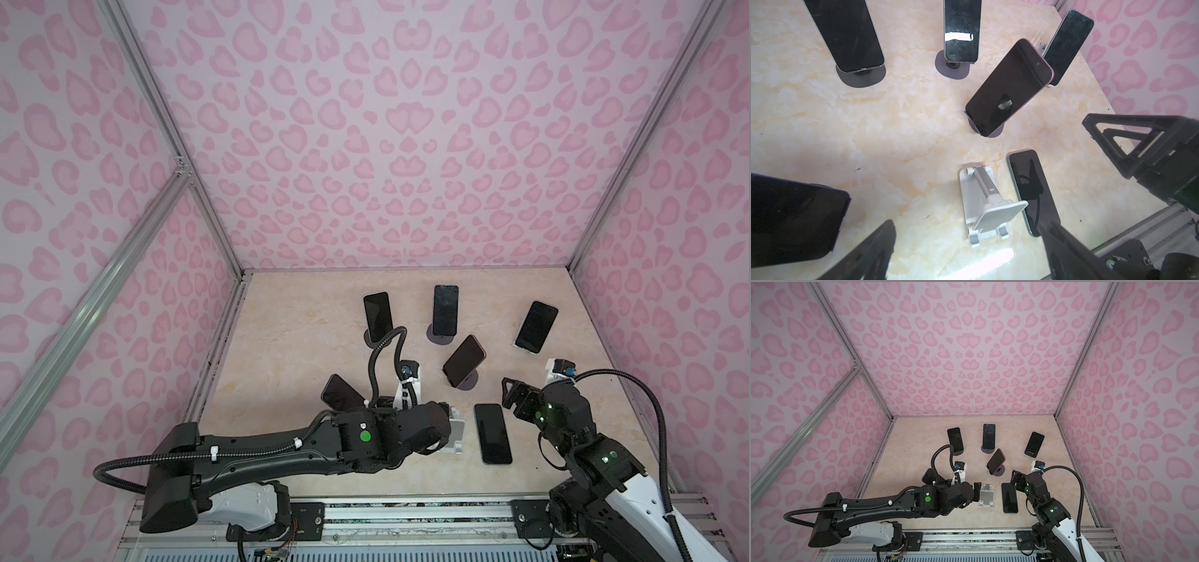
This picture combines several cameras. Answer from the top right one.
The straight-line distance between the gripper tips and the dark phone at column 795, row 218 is 0.196 metres.
